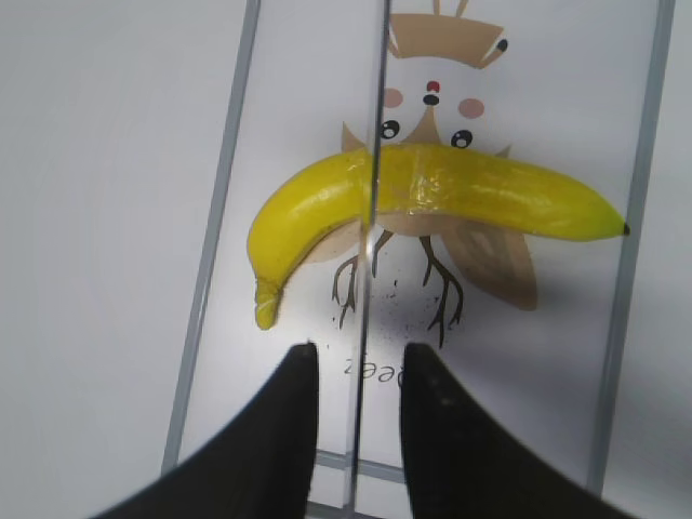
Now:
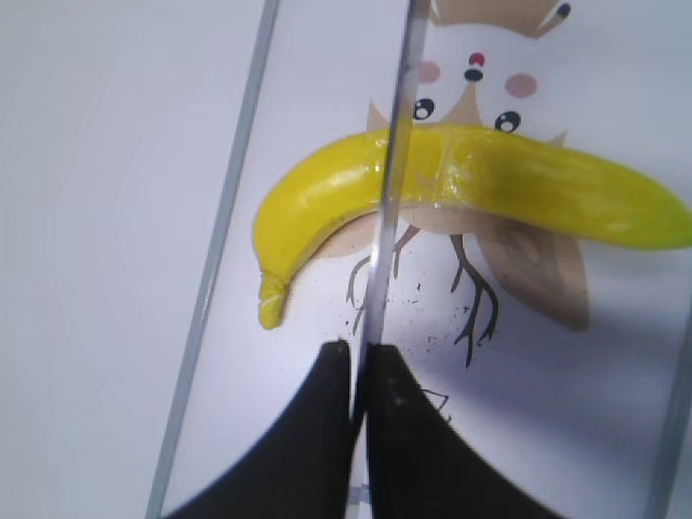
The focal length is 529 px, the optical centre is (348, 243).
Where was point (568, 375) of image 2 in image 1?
[523, 348]
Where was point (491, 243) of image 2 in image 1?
[455, 242]
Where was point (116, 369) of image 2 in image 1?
[114, 379]
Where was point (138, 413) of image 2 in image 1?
[140, 418]
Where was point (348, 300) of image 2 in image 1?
[334, 298]
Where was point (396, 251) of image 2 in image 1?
[373, 253]
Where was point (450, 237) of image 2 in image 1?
[419, 238]
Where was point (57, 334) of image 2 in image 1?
[51, 351]
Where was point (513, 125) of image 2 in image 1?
[466, 142]
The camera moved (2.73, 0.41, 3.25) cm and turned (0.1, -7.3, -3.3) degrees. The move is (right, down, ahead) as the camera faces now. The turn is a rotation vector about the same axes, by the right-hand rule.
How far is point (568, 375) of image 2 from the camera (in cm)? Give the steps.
Match in image 1: (523, 348)
Lens distortion: small
With the camera's turn undone = (523, 348) rotated by (-0.1, 7.3, 3.3) degrees = (595, 367)
Disparity in x = 595 − 568 = 27 px
Pixels from centre = 595 − 348 = 247 px
Depth = (focal length × move right − pixels from centre × move ahead) / disparity = (529 × 2.73 − 247 × 3.25) / 27 = (1444.17 − 802.75) / 27 = 641.42 / 27 = 23.8 cm
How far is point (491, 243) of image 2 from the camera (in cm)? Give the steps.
Match in image 1: (455, 242)
Lens distortion: small
With the camera's turn undone = (455, 242) rotated by (-0.1, 7.3, 3.3) degrees = (527, 251)
Disparity in x = 527 − 491 = 36 px
Pixels from centre = 527 − 348 = 179 px
Depth = (focal length × move right − pixels from centre × move ahead) / disparity = (529 × 2.73 − 179 × 3.25) / 36 = (1444.17 − 581.75) / 36 = 862.42 / 36 = 24.0 cm
